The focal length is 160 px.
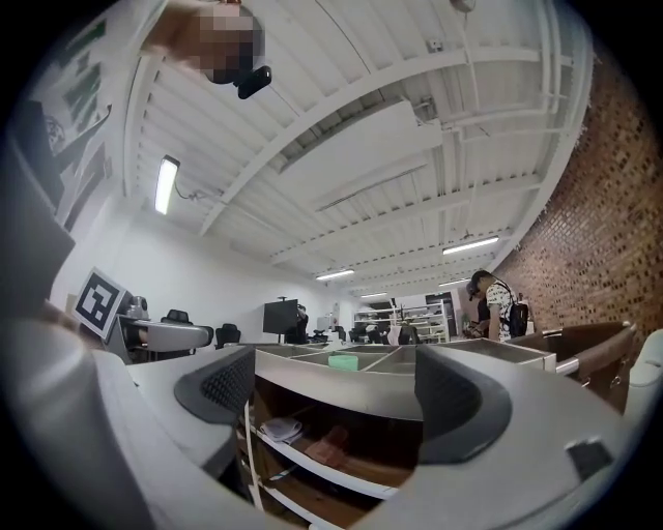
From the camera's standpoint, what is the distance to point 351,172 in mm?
1490

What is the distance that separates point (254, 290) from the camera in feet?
11.889

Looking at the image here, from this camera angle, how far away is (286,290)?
175.40 inches

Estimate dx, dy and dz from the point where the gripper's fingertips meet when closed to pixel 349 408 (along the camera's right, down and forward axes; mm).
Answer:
(36, 208, 118)

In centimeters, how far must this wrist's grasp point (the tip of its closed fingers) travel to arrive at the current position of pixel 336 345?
61.2

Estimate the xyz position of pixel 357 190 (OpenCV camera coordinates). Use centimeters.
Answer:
(28.8, -88.9, 175.2)

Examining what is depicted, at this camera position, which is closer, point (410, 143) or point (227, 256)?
point (410, 143)

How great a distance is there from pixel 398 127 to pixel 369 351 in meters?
1.628

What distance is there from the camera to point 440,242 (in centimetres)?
345.8

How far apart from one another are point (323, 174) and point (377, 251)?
9.162ft

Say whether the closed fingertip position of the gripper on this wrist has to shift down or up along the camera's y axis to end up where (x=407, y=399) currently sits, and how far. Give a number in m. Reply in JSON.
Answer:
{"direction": "down", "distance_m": 0.150}

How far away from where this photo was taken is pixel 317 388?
27.8 centimetres

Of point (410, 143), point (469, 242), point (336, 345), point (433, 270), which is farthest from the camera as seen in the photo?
point (433, 270)

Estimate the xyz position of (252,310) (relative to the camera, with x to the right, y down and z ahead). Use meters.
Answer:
(-1.978, 1.088, 3.469)

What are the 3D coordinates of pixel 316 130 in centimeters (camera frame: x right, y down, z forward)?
(-17.9, -138.8, 131.6)

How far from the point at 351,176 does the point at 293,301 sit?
2628mm

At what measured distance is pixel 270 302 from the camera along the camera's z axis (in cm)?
395.5

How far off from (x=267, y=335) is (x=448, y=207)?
4.696 meters

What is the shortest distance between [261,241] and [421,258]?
407.3cm

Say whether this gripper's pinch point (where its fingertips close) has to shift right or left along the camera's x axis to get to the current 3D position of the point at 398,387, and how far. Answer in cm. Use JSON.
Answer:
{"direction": "right", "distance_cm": 10.8}

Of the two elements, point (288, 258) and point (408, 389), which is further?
point (288, 258)

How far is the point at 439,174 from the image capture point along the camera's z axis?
5.672ft

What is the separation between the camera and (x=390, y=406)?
0.621 ft

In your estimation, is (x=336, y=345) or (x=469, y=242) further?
(x=469, y=242)

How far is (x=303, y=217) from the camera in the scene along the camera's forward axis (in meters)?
2.669

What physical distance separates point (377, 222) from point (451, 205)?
4.063ft

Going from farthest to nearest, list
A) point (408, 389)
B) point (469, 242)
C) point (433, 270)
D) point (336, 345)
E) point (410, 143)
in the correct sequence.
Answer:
point (433, 270) → point (469, 242) → point (410, 143) → point (336, 345) → point (408, 389)
